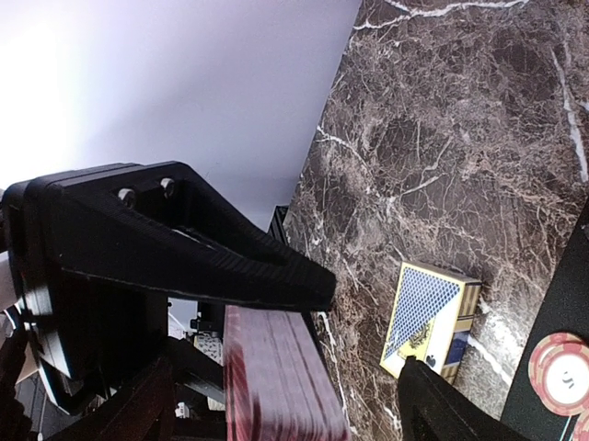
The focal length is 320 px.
The real-world distance between pixel (384,119) and pixel (485,62) is approximately 133mm.
In this photo, of pixel (462,124) and pixel (351,343), the one closer to the camera is pixel (462,124).
Of pixel (384,119) and pixel (416,170), the shallower in depth is pixel (416,170).
Pixel (485,62) is at a depth of 179mm.
Comparing how far pixel (513,316) and pixel (446,262) are from the camera, the nearer is pixel (513,316).
The straight-line distance between pixel (446,262) and pixel (351,343) is 155mm.
Pixel (462,124) and pixel (416,170) sit about 60mm from each other.
